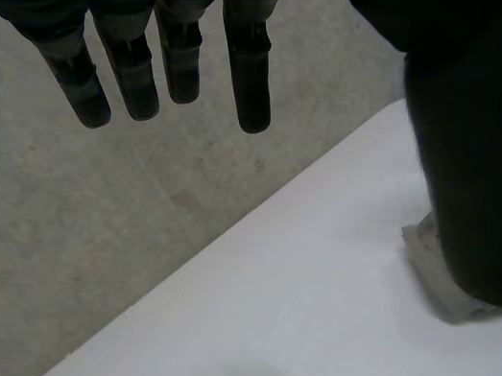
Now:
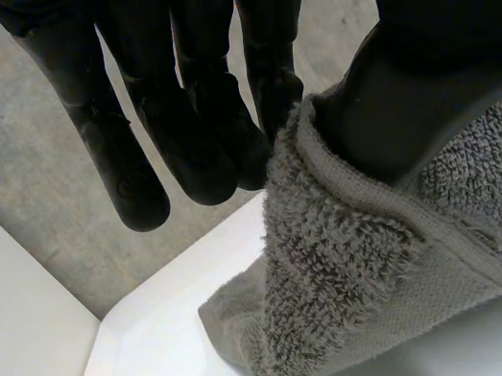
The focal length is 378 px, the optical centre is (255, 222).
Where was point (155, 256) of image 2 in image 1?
out of view
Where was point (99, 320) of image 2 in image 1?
out of view
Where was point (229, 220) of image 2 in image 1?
[84, 348]
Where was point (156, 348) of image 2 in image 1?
out of view
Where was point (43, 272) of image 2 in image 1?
out of view
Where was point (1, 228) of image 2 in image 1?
out of view
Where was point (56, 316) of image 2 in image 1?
out of view
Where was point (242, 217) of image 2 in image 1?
[96, 346]
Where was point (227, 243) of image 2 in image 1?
out of view
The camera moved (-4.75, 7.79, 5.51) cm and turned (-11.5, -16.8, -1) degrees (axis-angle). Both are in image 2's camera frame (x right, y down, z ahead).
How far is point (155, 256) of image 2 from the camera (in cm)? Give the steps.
Same point in image 1: out of view, so can't triangulate
Estimated depth: about 67.5 cm
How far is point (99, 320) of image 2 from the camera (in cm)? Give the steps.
Same point in image 1: out of view, so can't triangulate
Estimated depth: about 65.7 cm
